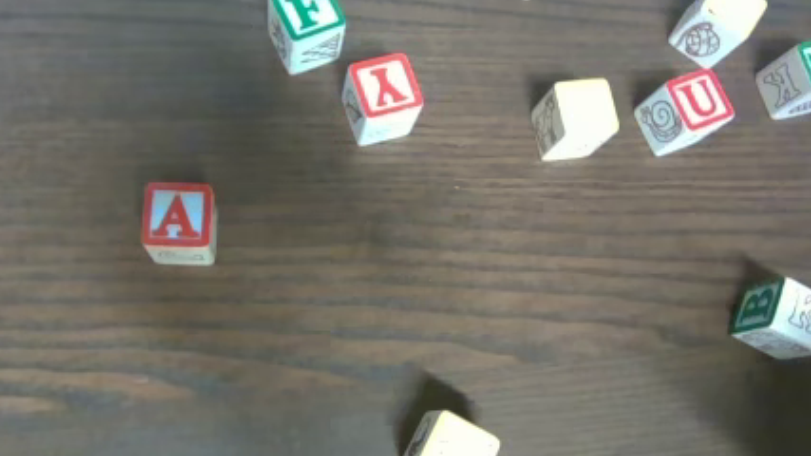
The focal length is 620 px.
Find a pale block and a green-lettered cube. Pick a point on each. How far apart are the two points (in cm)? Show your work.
Pale block: at (578, 111), depth ≈ 30.8 cm
Green-lettered cube: at (306, 19), depth ≈ 30.2 cm
Offset across the image ≈ 14.3 cm
Depth offset = 30.8 − 30.2 = 0.6 cm
Total distance = √(offset across the image² + depth offset²) = √(14.3² + 0.6²) = 14.3 cm
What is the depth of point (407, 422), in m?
0.301
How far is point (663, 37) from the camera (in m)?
0.361
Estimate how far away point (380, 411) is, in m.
0.301
